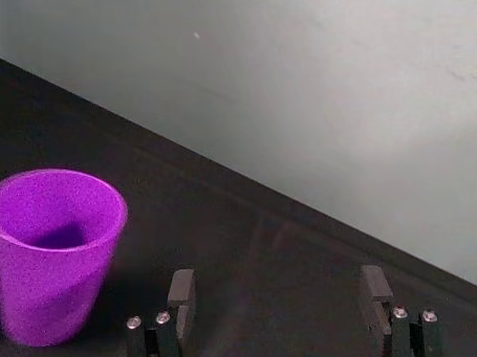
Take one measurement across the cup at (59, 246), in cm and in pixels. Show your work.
Physical span: about 9.7 cm
Edges: (48, 169), (73, 334)
Apparent span = sqrt((73 - 48)^2 + (334 - 169)^2) = 167 px
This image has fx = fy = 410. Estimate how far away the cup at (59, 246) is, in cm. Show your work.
Distance from the camera = focal length * physical span / apparent span = 410 * 9.7 / 167 = 23.8 cm
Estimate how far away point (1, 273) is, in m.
0.200
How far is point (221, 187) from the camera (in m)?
0.415
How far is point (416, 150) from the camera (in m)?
0.678
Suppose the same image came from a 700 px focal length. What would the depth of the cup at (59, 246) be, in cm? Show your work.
Distance from the camera = focal length * physical span / apparent span = 700 * 9.7 / 167 = 40.7 cm
